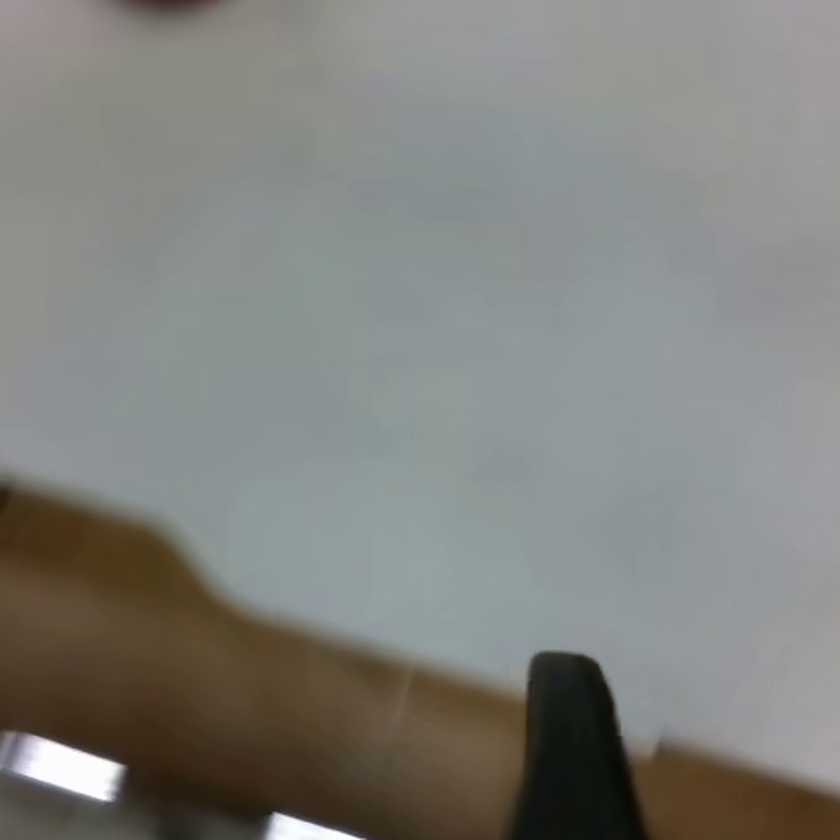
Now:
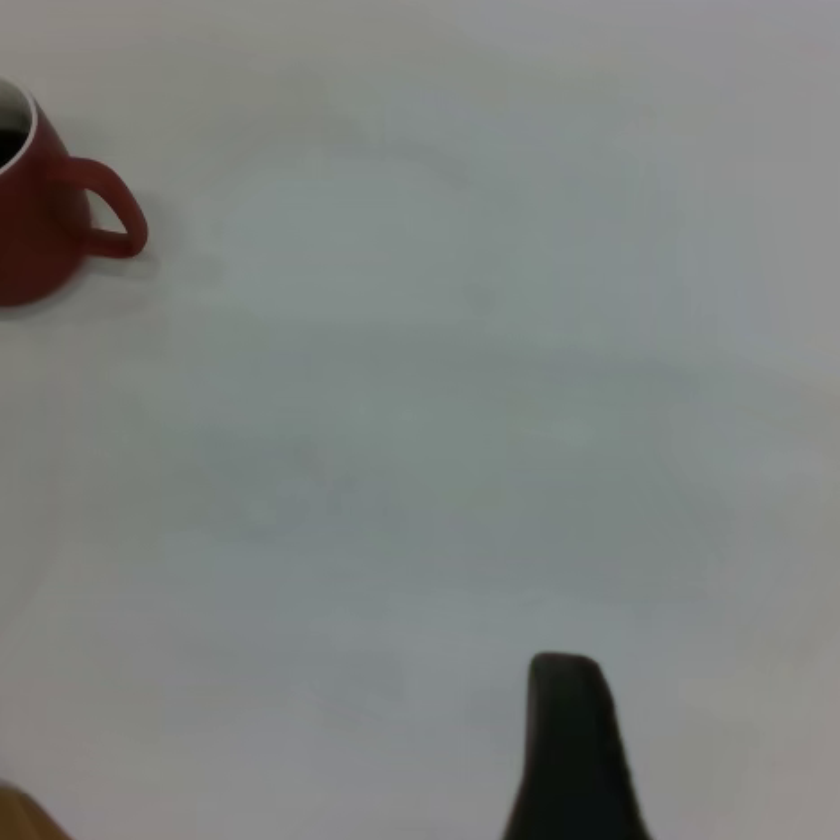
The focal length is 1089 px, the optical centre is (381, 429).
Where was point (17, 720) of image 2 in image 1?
[172, 487]
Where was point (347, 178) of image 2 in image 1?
out of view
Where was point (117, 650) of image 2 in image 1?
[268, 432]
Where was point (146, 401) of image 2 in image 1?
[308, 174]
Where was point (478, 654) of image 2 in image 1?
[624, 479]
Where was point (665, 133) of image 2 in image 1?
out of view
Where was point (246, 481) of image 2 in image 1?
[405, 273]
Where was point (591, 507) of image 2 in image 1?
[768, 338]
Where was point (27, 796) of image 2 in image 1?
[180, 558]
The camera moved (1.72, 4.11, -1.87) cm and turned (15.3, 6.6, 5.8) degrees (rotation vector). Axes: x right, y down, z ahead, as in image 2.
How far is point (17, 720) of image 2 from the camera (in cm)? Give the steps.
Match in image 1: (172, 487)
Lens distortion: small
Without the rotation = (172, 487) rotated by (-15.3, -6.6, -5.8) degrees = (45, 827)
Disparity in y = 827 − 720 = 107 px
Pixels from centre = 827 − 429 = 398 px
Depth = (focal length × move down − pixels from centre × move ahead) ÷ disparity = (1089 × 4.11 − 398 × (-1.87)) ÷ 107 = (4475.79 − (-744.26)) ÷ 107 = 5220.05 ÷ 107 = 48.8 cm
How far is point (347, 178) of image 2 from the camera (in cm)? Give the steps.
Match in image 1: out of view, so can't triangulate
Depth ≈ 63.4 cm
